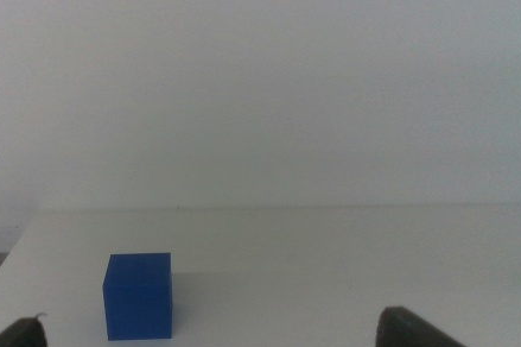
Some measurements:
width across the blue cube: 0.05 m.
